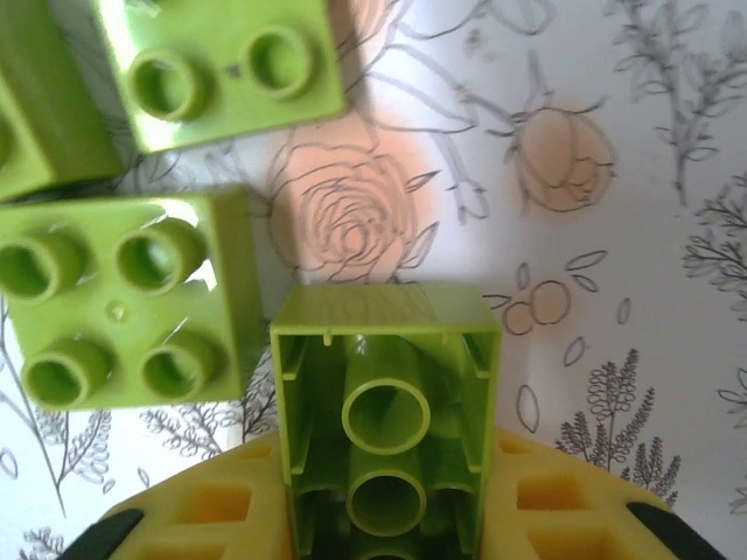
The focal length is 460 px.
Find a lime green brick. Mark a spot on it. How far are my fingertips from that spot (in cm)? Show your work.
Where the fingertips would meet: at (382, 453), depth ~ 9.3 cm
Lime green brick: at (206, 70), depth ~ 6.4 cm
Forward = object depth - fingertip depth = 6.4 - 9.3 = -2.9 cm
Right of the fingertips ~ -2.5 cm
Down from the fingertips ~ -6.5 cm
Distance = sqrt(forward**2 + right**2 + down**2) = sqrt((-2.9)**2 + (-2.5)**2 + (-6.5)**2) = 7.5 cm
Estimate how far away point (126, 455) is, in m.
0.09
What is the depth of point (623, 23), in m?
0.07
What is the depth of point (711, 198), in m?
0.08
